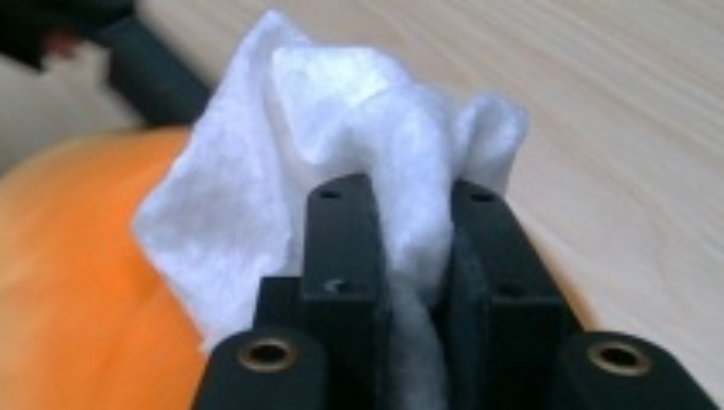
Query: How much distance lies between pixel <373, 216> and the crumpled white wet wipe at <336, 134>, point to point in millimetres? Just the number.
Result: 17
Query: distance from camera to the crumpled white wet wipe at <336, 134> in millimetres? Just the number.
Result: 102
Query: Determine whether pixel <373, 216> or pixel <701, 145> is closer to the camera.
Result: pixel <373, 216>
Query: Has pixel <312, 387> got more than 28mm of space between it and the camera?
Result: yep
Query: I want to know how far pixel <346, 162> is from the camera. Use millimetres. Just the number.
Result: 102
Query: How far are pixel <483, 288> and pixel <312, 387> from each other in millimetres? Just the number.
Result: 22
Query: What depth would a depth sensor at the camera report for pixel <353, 333> in millimetres? Just the number.
Result: 72
